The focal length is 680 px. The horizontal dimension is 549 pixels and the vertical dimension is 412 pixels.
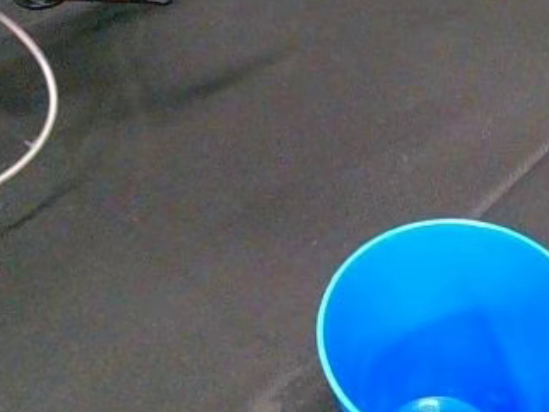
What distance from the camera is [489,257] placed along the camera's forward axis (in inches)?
6.76

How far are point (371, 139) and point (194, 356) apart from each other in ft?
0.43

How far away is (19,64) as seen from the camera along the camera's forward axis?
39.0 centimetres

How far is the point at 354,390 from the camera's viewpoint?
18.1cm

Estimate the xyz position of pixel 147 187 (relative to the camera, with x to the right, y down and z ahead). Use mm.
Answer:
(-55, -8, 314)

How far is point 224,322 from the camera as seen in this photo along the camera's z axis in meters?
0.26

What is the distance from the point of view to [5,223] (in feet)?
1.02

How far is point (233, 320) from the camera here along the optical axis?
259mm

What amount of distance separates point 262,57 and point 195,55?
3.7cm

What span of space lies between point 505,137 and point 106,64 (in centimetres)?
21.7

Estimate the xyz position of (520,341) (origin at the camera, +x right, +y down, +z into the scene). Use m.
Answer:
(0.068, 0.038, 0.179)

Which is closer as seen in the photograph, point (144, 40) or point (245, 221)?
point (245, 221)

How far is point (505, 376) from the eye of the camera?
0.19 m

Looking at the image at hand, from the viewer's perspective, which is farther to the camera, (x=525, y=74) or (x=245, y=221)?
(x=525, y=74)

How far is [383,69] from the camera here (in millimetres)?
351

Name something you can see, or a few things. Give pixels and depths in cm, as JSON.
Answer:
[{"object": "upright blue cup", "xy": [457, 349], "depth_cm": 20.2}, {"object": "black bench", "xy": [389, 76], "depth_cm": 34.6}]

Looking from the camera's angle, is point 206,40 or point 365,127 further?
point 206,40

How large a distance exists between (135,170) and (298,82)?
9.4cm
